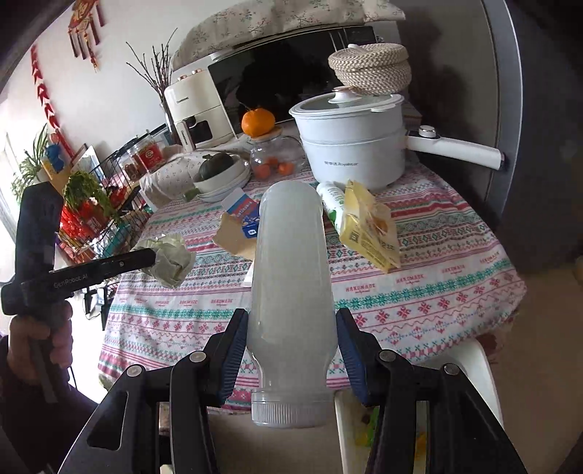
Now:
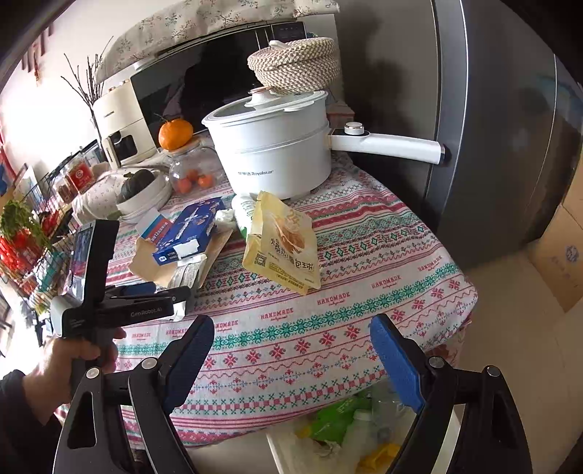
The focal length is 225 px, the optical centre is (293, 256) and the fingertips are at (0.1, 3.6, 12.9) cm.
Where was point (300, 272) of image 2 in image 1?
[385, 252]
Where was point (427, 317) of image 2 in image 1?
[486, 301]
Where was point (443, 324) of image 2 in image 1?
[497, 309]
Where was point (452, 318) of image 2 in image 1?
[505, 306]
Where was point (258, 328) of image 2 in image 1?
[343, 299]
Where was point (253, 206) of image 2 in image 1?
[341, 192]
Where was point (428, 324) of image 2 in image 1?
[486, 307]
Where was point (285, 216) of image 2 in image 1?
[372, 203]
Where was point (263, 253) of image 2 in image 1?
[356, 231]
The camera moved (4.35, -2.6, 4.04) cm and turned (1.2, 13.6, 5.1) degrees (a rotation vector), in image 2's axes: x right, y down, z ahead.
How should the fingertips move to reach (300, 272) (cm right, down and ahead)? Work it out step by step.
In image 1: (385, 252)
Lens distortion: too large to triangulate
Estimated depth ≈ 25.5 cm
Right of the camera = (x - centre x) * depth / focal length = (300 - 293) * 25.5 / 225 = 0.8 cm
Down from the camera = (y - centre y) * depth / focal length = (272 - 256) * 25.5 / 225 = 1.8 cm
Offset = (right, down, depth) - fingertips = (0.8, 1.8, 25.5) - (0.1, 3.6, 12.9) = (0.7, -1.8, 12.6) cm
Between the fingers? no
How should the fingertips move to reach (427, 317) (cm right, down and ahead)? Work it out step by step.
In image 1: (486, 301)
Lens distortion: too large to triangulate
Estimated depth ≈ 21.0 cm
Right of the camera ≈ 14.9 cm
Down from the camera ≈ 6.8 cm
Offset = (right, down, depth) - fingertips = (14.9, 6.8, 21.0) - (0.1, 3.6, 12.9) = (14.8, 3.2, 8.1) cm
Between the fingers? no
